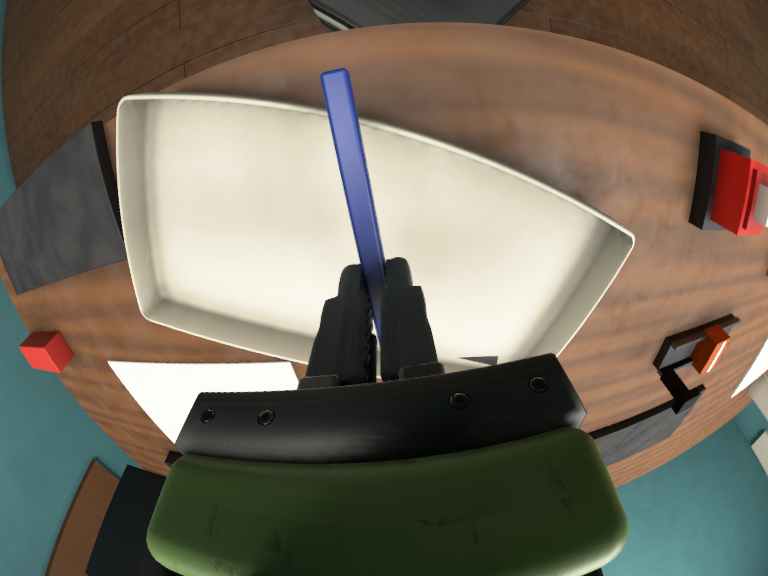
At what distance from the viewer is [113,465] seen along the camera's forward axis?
127.6cm

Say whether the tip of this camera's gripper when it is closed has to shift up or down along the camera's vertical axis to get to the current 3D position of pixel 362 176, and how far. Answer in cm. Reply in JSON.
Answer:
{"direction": "up", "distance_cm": 4.3}

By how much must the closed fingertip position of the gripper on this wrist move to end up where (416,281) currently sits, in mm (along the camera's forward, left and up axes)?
(70, -26, 3)

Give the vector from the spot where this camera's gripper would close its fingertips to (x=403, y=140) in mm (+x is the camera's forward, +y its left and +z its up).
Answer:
(12, -14, 86)

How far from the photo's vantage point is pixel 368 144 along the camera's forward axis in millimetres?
167

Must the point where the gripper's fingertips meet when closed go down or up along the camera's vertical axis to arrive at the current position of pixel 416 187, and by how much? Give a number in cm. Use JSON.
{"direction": "up", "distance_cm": 6.1}

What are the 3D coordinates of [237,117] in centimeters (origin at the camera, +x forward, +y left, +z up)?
(15.2, 9.0, 10.5)

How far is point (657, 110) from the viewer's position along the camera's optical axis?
0.152 metres

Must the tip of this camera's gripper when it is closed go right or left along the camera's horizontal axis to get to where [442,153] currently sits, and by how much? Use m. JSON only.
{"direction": "right", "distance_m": 0.038}

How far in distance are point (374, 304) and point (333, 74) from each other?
104 millimetres

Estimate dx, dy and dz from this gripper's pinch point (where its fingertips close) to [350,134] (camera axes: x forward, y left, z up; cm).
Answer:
(-4.7, 1.0, 5.8)

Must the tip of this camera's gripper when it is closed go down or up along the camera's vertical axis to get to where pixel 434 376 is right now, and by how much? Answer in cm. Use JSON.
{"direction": "down", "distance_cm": 2.1}

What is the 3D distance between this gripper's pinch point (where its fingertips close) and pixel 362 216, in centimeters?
4.1

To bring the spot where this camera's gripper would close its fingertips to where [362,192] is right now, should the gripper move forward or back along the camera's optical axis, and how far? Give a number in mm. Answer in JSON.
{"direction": "back", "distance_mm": 34}

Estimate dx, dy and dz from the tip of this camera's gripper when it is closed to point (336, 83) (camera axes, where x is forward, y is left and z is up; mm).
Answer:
(-57, 15, 76)

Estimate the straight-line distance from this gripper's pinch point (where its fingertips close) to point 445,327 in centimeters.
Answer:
11.6

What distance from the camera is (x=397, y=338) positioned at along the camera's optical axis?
0.311 ft

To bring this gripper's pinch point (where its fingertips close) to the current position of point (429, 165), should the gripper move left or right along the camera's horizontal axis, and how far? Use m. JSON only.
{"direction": "right", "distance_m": 0.030}
